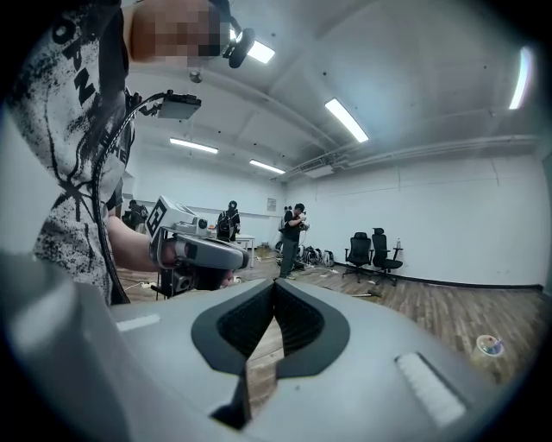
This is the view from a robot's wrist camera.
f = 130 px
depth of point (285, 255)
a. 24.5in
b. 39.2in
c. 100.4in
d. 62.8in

c.

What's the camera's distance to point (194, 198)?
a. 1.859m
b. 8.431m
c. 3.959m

c.

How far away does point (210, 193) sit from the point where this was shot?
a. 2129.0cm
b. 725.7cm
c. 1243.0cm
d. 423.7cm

d.

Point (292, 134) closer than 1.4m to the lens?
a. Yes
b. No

b.

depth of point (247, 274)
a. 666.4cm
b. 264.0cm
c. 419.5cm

b.

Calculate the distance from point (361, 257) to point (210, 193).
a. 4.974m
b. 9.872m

a.

